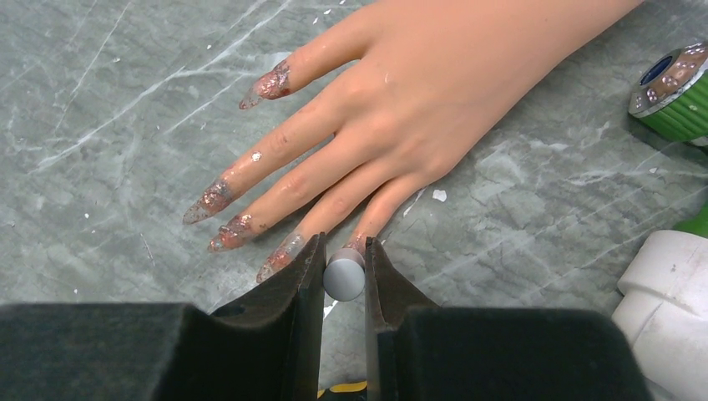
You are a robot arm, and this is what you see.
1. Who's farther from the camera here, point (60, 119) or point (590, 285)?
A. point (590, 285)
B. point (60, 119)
B. point (60, 119)
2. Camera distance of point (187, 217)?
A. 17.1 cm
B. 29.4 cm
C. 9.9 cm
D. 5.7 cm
A. 17.1 cm
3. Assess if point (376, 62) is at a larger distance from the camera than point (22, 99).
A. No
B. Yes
A. No
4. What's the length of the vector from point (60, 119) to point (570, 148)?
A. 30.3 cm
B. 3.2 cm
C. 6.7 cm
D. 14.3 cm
A. 30.3 cm
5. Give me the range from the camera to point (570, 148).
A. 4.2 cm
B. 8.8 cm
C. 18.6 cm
C. 18.6 cm
